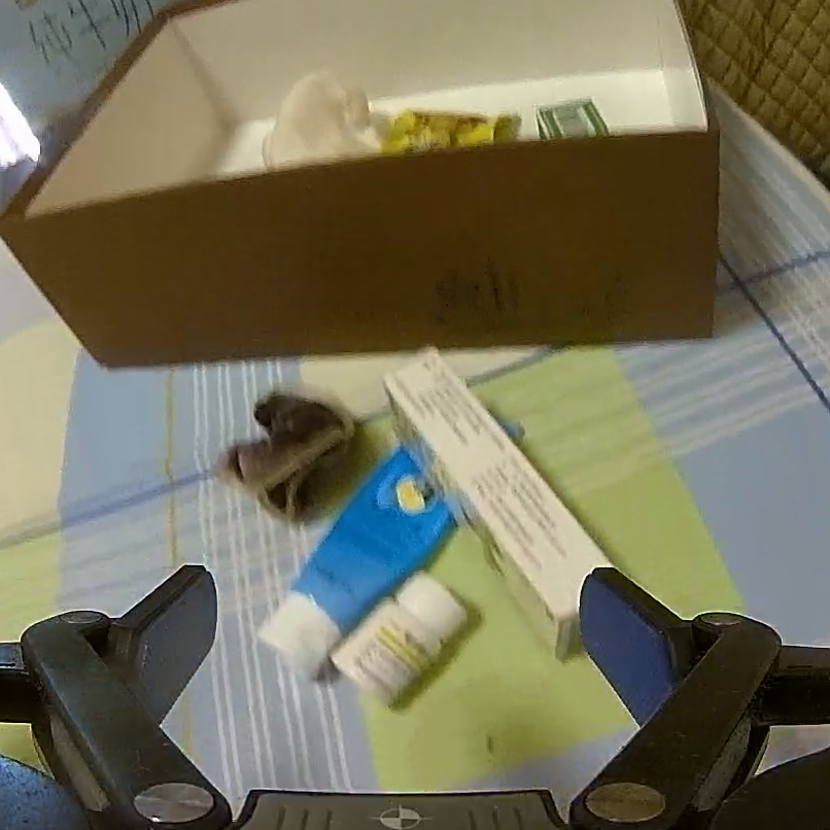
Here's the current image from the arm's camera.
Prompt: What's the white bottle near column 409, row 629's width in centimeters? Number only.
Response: 2.9

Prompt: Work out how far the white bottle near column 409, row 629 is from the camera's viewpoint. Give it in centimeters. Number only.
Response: 26.9

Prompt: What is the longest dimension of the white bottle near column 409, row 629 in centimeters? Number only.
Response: 4.8

